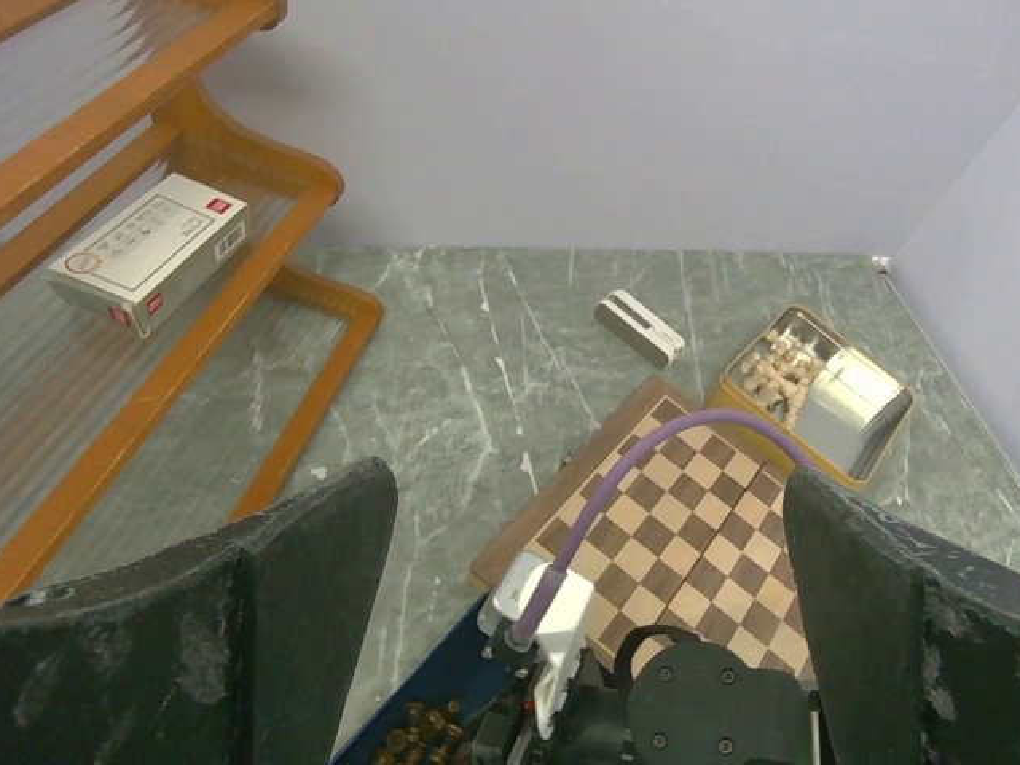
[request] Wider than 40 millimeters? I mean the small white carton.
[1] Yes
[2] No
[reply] [1]
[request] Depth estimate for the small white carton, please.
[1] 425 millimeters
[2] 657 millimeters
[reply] [1]
